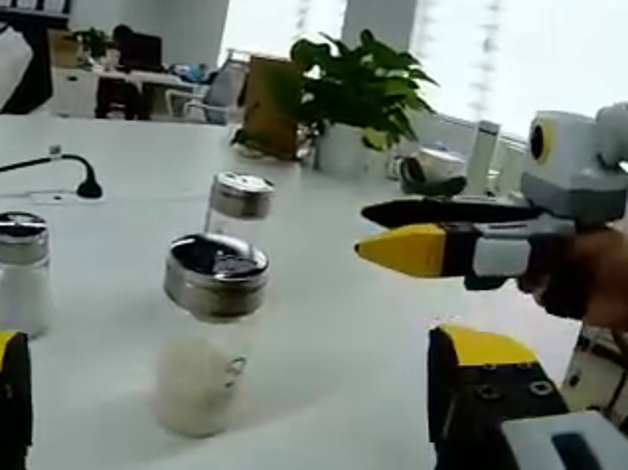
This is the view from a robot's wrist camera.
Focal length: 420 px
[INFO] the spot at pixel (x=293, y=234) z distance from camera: 598 millimeters
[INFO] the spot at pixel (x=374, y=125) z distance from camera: 961 millimeters
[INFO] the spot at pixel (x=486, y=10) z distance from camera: 2125 millimeters
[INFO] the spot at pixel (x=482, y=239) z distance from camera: 213 millimeters
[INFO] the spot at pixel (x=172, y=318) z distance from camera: 202 millimeters
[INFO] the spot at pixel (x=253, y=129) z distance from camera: 1032 millimeters
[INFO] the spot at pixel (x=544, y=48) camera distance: 1945 millimeters
